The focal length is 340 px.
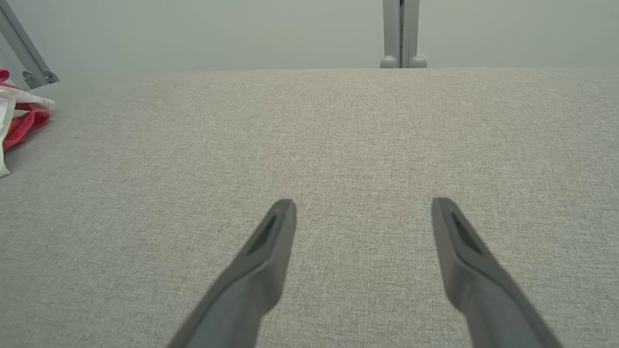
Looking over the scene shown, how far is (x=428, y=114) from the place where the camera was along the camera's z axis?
336mm

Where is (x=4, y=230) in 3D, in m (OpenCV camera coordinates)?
(-0.259, 0.048, 0.312)

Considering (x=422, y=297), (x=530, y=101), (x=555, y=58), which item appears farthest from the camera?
(x=555, y=58)

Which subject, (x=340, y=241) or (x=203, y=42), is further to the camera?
(x=203, y=42)

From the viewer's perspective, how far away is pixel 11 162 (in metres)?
0.392

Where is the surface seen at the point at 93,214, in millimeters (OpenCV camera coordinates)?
(-179, 34, 304)

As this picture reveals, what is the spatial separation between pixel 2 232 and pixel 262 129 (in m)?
0.237

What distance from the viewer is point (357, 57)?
2.689 ft

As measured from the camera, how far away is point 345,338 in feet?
0.629

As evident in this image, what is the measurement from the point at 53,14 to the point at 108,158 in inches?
33.39

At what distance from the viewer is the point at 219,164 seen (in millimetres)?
322

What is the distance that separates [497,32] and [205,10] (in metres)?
0.666

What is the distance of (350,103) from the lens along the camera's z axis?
37.4 centimetres

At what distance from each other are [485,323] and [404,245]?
16.1cm

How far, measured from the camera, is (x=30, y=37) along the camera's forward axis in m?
1.015

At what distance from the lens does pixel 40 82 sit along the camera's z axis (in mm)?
1034

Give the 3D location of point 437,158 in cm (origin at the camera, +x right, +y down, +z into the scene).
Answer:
(10.9, -1.3, 28.2)

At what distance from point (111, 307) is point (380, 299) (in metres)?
0.177

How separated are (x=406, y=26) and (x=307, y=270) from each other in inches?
26.99

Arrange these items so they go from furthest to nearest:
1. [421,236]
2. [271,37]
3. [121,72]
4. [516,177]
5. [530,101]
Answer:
[121,72]
[271,37]
[530,101]
[516,177]
[421,236]

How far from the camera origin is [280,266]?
89 millimetres

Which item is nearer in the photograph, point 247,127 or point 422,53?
point 247,127

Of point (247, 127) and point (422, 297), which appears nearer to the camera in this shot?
point (422, 297)
